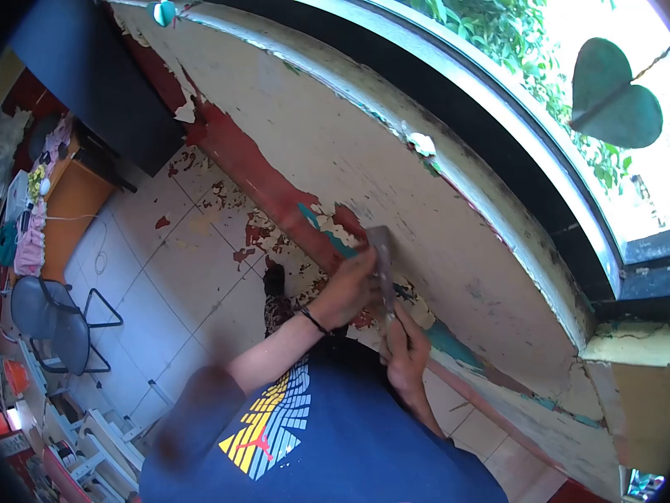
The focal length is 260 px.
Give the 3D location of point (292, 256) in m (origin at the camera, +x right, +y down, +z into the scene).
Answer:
(-0.252, 0.029, 1.510)

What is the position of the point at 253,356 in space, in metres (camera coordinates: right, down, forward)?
(-0.129, 0.163, 0.364)

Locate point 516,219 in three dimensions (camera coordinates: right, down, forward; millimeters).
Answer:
(134, -24, 154)

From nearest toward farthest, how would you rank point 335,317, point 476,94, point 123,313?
point 476,94 → point 335,317 → point 123,313

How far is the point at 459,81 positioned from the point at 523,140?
0.057 m

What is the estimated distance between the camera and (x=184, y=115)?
588mm

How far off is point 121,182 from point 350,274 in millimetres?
2207

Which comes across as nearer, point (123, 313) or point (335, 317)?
point (335, 317)

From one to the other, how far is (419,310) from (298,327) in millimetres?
214

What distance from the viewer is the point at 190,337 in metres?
1.395

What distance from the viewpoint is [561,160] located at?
0.399ft

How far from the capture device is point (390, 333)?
1.086 ft

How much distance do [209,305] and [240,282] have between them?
26.7cm

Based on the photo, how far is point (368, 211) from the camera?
1.017ft

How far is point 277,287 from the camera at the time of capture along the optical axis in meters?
1.480

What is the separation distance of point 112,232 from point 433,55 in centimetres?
223.3

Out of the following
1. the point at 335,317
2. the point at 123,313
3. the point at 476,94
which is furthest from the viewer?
the point at 123,313

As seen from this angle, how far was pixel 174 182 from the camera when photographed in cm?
153.3

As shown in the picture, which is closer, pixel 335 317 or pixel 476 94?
pixel 476 94

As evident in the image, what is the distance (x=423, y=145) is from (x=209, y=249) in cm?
157.1

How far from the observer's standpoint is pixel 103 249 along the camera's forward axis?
4.640 feet

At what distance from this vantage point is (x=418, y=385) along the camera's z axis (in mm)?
324
